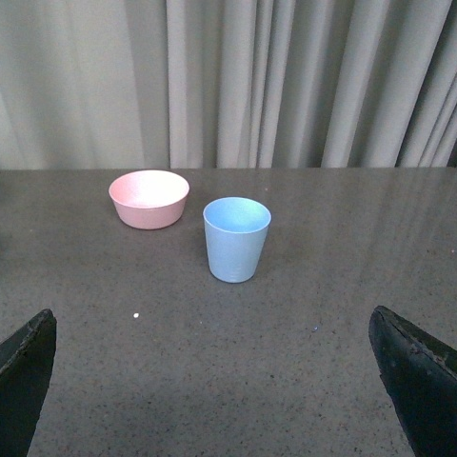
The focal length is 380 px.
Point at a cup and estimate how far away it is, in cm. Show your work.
Position in the image: (238, 221)
Opposite edges: (237, 197), (237, 282)
Apparent size = 282 - 197 = 85 px
True size ≈ 10.4 cm
Distance from the camera = focal length · true size / apparent size = 380 · 10.4 / 85 = 46.5 cm
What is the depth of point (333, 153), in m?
0.730
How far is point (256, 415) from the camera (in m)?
0.319
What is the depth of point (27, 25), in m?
0.607
